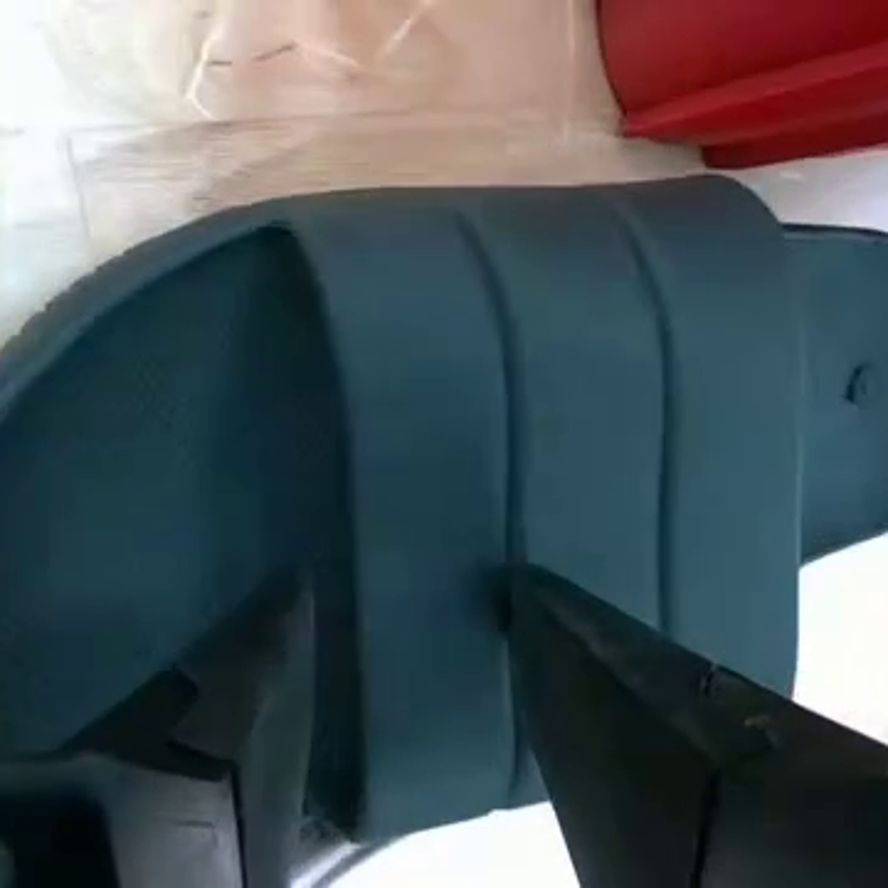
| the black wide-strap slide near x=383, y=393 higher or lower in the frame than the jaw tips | higher |
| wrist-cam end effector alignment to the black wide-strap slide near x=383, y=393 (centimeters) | left 0.4, up 2.6 |
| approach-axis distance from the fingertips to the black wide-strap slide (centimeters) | 0.8 |
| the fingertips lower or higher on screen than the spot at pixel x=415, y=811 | higher |
